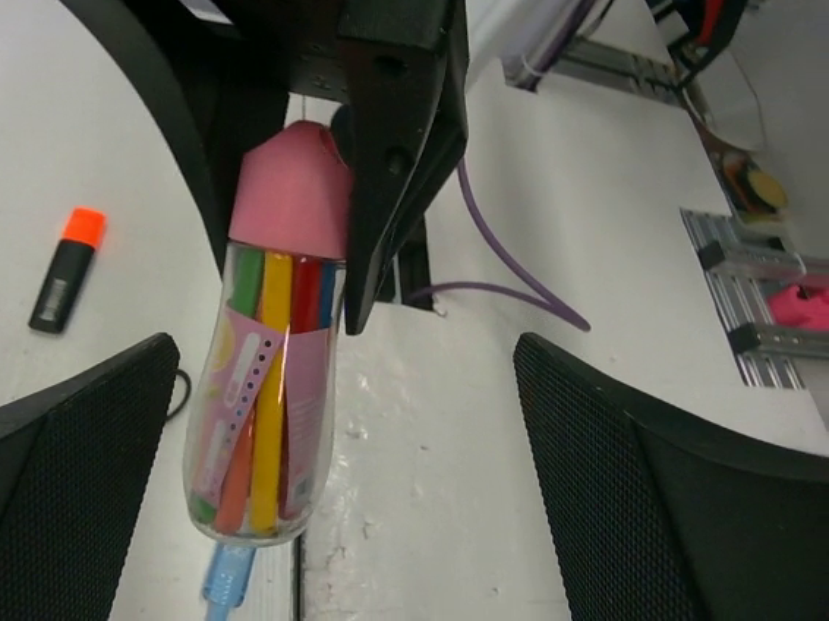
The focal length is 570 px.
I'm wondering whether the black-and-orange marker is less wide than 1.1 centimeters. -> Nope
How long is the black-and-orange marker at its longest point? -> 10.6 centimeters
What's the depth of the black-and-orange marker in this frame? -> 45.3 centimeters
